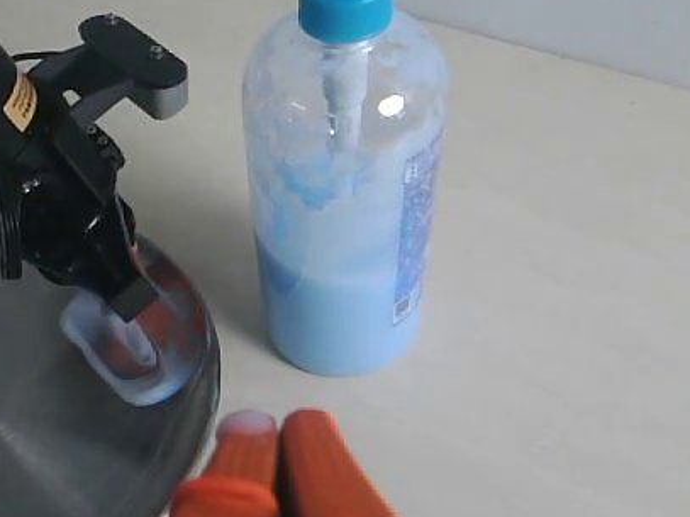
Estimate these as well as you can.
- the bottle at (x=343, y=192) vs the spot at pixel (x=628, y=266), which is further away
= spot at pixel (x=628, y=266)
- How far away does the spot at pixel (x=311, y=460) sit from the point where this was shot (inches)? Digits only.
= 4.0
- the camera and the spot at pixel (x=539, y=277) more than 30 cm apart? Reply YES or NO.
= YES
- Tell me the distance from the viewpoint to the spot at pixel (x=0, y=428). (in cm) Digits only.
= 42.9
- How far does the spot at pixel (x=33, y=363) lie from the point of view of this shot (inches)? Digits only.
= 17.9
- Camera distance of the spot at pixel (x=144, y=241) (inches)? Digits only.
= 19.4
